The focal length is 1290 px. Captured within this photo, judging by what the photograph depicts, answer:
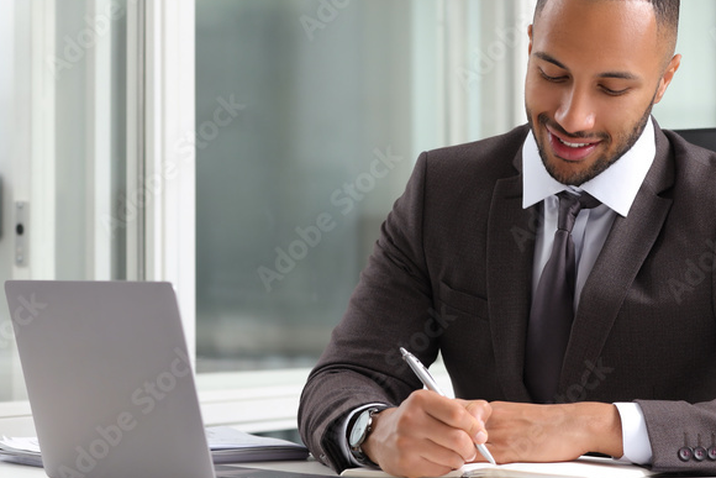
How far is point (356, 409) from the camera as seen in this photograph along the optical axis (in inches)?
63.0

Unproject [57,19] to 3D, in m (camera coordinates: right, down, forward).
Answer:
(-0.67, -0.49, 2.92)

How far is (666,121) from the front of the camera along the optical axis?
377 cm

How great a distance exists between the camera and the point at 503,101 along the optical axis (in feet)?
12.5

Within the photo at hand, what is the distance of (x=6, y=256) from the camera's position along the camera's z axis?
113 inches

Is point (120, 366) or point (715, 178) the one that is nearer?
point (120, 366)

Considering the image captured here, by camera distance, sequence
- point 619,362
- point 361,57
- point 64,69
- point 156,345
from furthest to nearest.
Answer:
point 361,57 → point 64,69 → point 619,362 → point 156,345

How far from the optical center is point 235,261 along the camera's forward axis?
10.5ft

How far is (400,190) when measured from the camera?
3590mm

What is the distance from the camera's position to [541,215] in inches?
75.2

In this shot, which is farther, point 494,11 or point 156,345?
point 494,11

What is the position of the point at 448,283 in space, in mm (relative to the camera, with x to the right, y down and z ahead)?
(136, 66, 1931)

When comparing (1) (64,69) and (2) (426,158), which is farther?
(1) (64,69)

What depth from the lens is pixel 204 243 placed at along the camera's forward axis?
3.15m

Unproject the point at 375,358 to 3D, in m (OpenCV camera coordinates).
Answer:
(0.03, 0.17, 1.86)

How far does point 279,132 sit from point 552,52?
159 cm

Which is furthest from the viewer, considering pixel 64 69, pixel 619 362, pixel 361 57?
pixel 361 57

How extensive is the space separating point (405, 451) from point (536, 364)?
49 cm

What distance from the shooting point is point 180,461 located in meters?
1.28

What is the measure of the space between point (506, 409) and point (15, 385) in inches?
64.7

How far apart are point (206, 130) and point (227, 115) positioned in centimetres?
8

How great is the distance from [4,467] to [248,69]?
5.88 feet

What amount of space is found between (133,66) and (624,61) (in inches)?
60.8
